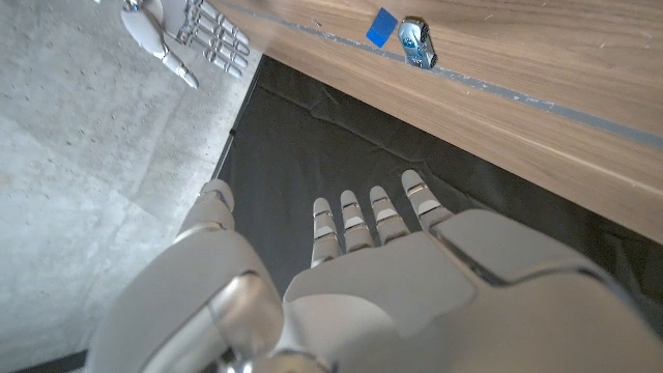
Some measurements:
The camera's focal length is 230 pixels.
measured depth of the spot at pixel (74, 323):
40.3 in.
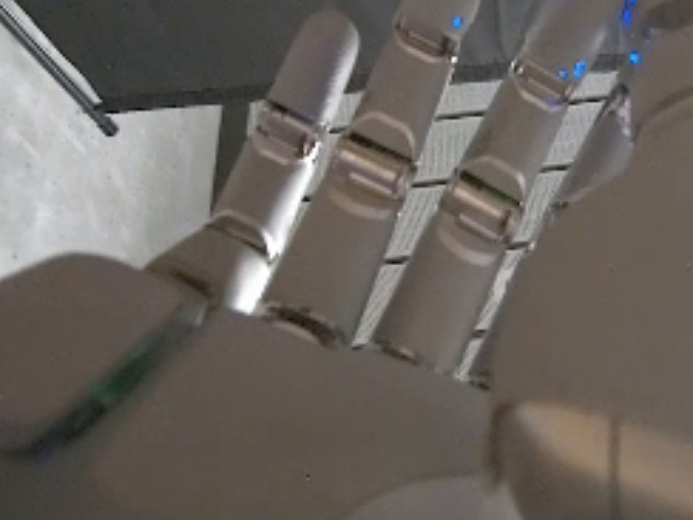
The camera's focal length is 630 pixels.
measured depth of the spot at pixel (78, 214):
45.2 in.
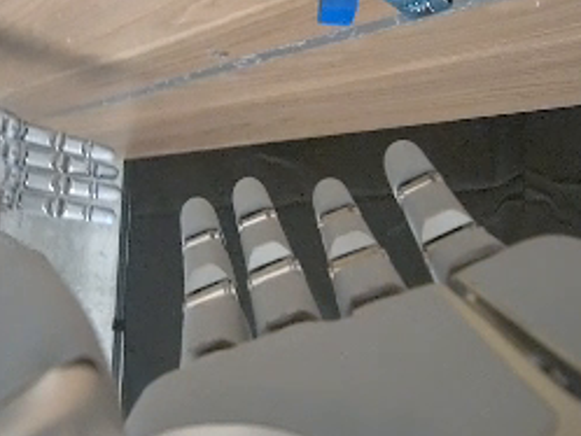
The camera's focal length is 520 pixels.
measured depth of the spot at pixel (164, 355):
38.8 in.
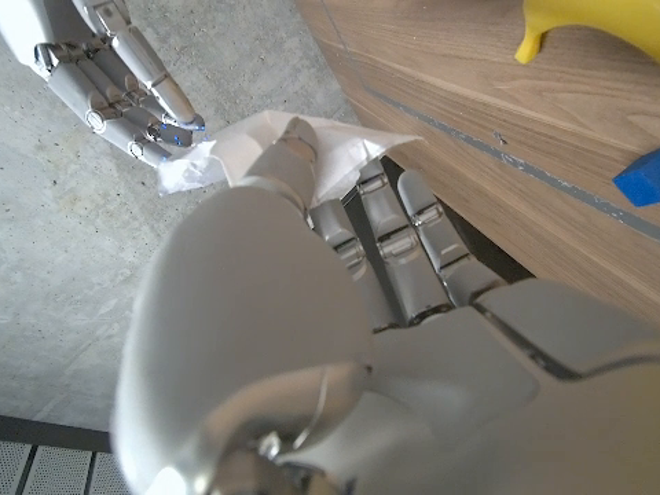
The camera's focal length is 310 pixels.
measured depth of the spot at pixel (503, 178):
16.3 in.
